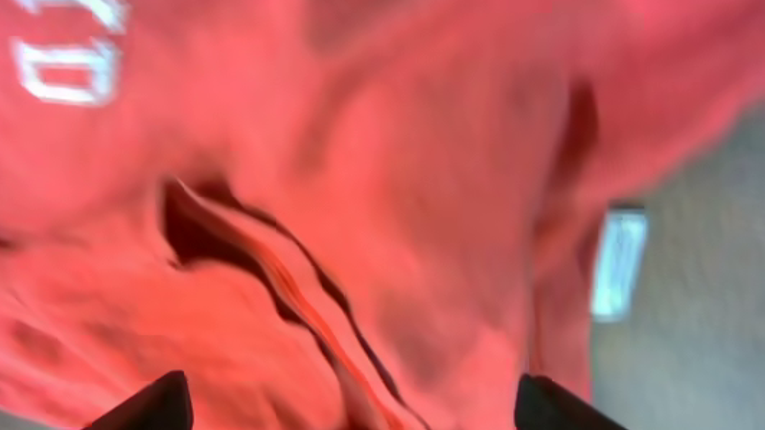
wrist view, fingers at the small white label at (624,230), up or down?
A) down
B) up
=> B) up
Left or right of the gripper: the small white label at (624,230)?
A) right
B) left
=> A) right
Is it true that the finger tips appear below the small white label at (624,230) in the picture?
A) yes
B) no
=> A) yes
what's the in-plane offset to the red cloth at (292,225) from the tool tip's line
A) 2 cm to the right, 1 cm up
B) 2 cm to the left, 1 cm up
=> B) 2 cm to the left, 1 cm up
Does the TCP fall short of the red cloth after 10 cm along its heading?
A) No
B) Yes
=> A) No
